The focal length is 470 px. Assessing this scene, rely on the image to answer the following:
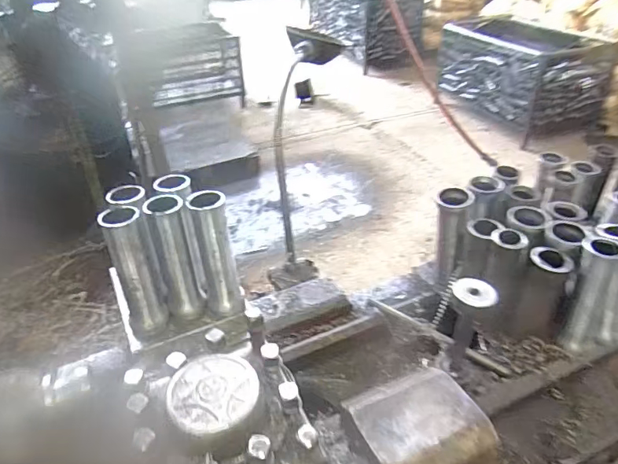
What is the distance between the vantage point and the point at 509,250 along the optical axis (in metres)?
0.693

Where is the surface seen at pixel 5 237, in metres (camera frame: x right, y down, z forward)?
(-1.266, 0.021, 1.955)

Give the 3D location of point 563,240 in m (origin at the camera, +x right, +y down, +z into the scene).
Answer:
(0.367, 0.012, 0.678)

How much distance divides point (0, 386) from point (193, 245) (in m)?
0.281

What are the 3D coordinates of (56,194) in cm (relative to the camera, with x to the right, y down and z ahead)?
(-112.3, -16.6, 208.6)

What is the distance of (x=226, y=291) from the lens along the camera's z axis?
0.705m

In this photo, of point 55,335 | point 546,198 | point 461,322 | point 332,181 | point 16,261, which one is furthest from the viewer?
point 332,181

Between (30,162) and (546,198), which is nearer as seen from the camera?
(546,198)

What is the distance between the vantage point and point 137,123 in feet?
7.220

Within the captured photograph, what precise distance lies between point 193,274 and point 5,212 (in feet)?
5.495

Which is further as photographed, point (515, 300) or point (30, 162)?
point (30, 162)

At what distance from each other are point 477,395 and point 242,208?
80.85 inches

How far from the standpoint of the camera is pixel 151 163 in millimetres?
2278

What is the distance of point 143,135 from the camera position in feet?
7.271

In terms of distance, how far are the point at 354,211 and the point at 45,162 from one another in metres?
1.503

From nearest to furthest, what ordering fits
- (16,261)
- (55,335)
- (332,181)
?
(55,335)
(16,261)
(332,181)

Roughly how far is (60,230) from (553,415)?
2.056 metres

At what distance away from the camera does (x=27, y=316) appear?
66.84 inches

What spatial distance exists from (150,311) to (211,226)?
16.0 cm

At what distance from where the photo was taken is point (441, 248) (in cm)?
82.5

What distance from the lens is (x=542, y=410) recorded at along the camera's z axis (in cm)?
71.3

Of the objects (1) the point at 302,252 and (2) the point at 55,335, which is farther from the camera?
(1) the point at 302,252

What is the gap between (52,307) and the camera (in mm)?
1838
